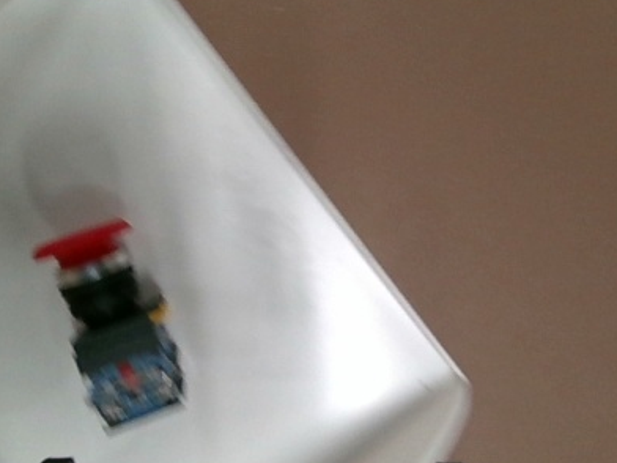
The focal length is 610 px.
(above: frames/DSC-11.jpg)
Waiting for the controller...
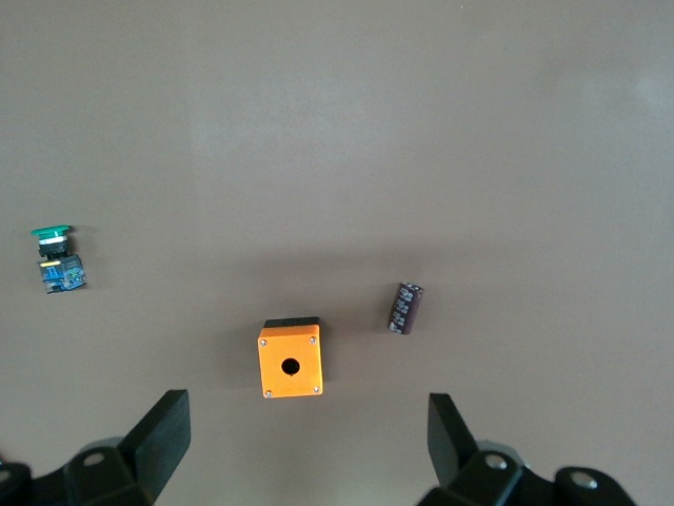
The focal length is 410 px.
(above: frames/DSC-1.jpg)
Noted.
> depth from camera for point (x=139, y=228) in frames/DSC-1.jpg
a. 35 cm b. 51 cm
b
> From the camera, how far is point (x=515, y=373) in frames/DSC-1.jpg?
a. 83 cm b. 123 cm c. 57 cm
c
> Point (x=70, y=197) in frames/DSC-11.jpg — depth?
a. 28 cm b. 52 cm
a
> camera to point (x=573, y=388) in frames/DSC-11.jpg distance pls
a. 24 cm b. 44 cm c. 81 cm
b
